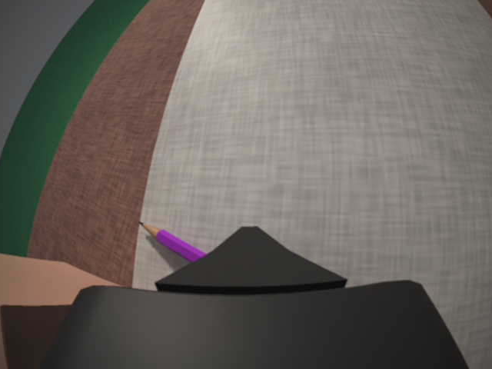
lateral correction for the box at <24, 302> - left by 0.076 m
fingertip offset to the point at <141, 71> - left by 0.090 m / up by 0.075 m / forward by 0.118 m
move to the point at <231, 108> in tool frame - left by 0.010 m / up by 0.046 m / forward by 0.054 m
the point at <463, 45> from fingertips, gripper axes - right by 0.144 m / up by 0.106 m / forward by 0.044 m
